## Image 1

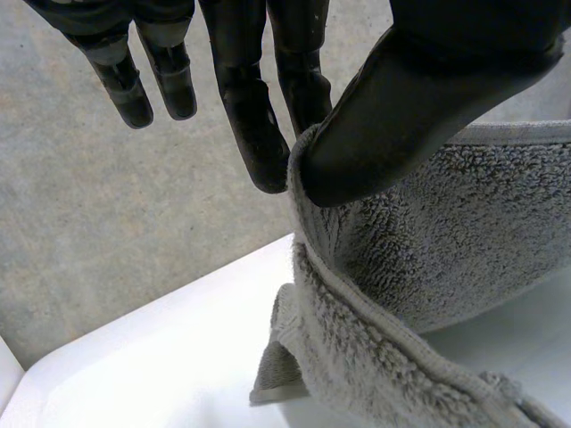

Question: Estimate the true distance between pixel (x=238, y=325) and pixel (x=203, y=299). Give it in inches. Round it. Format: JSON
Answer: {"estimate_in": 6}

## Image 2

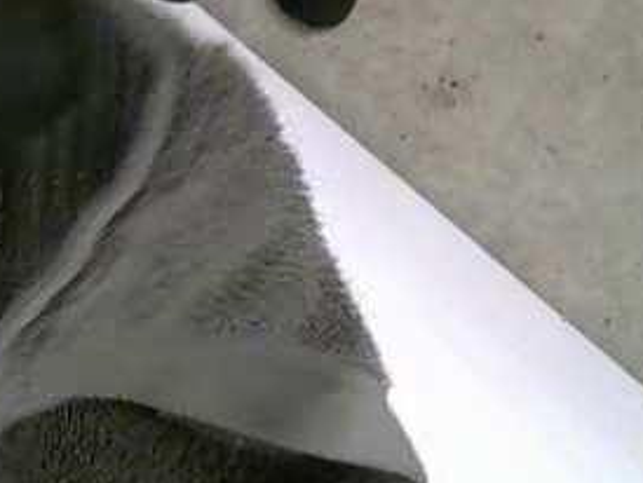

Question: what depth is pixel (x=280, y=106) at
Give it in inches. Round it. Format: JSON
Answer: {"estimate_in": 25}

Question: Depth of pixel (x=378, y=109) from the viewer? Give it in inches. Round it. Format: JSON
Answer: {"estimate_in": 27}

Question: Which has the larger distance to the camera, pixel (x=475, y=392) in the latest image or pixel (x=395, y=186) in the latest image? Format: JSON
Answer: {"estimate": "pixel (x=395, y=186) in the latest image"}

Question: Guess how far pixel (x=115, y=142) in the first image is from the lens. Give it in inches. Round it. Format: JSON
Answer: {"estimate_in": 25}

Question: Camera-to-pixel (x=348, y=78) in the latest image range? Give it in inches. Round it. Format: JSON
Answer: {"estimate_in": 27}

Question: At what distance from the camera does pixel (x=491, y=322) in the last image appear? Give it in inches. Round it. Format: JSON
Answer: {"estimate_in": 22}

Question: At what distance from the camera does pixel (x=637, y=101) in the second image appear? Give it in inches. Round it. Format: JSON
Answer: {"estimate_in": 25}

